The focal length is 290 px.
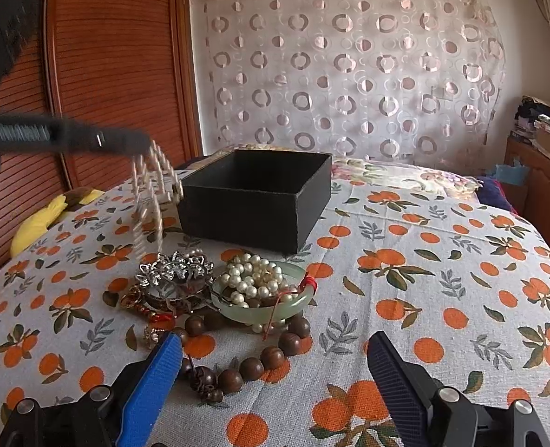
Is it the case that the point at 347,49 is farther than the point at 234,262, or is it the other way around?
the point at 347,49

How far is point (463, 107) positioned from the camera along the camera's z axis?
1602 mm

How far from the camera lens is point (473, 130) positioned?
163.7cm

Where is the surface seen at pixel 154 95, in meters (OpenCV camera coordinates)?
(-0.536, -0.598, 1.125)

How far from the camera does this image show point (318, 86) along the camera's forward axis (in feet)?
6.355

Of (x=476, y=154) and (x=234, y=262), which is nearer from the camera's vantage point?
(x=234, y=262)

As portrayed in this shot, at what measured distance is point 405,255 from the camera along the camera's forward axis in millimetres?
239

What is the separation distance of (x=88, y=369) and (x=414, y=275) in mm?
259

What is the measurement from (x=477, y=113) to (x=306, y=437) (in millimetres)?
2248

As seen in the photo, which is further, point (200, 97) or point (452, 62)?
point (200, 97)

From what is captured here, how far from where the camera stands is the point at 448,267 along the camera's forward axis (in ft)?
0.720

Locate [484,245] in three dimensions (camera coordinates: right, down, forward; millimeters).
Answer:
(223, 15, 246)

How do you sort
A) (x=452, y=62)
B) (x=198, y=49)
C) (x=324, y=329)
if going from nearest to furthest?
(x=324, y=329), (x=452, y=62), (x=198, y=49)

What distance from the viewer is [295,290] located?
0.185m

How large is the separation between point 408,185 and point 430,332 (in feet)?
3.492

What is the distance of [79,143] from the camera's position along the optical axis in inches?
4.64

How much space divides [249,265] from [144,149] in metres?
0.112

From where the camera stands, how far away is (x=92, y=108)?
82.1 cm

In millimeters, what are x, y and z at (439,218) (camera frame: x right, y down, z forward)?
(193, -11, 298)

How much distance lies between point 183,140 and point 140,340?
1.383 metres

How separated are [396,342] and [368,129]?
6.789ft

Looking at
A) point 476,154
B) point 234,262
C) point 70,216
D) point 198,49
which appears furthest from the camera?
point 198,49

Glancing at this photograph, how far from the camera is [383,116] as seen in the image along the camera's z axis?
1.895 m
